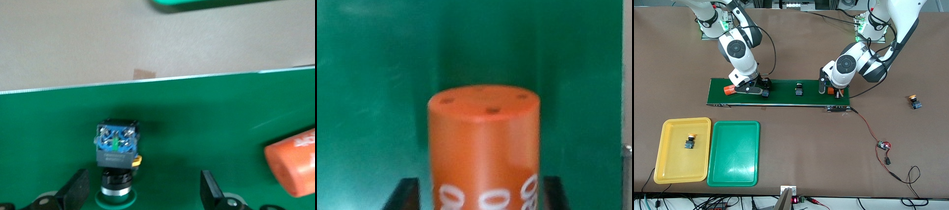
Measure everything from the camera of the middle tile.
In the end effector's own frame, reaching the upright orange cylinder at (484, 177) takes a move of 3 mm to the right, 21 mm up and 29 mm back.
